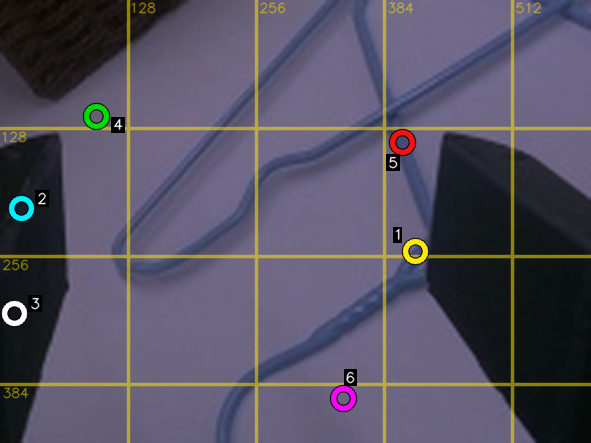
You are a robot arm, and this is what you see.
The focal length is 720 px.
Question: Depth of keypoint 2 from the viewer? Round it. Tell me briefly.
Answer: About 8 cm.

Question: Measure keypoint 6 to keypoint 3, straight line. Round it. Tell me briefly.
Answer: Best guess: 17 cm.

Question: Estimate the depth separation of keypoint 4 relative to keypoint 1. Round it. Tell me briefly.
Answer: Something like 10 cm.

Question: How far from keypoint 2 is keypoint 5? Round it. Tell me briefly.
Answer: roughly 21 cm

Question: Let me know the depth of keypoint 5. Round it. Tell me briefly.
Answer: Roughly 27 cm from the viewpoint.

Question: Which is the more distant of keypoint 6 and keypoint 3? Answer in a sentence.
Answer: Keypoint 6 is the more distant one.

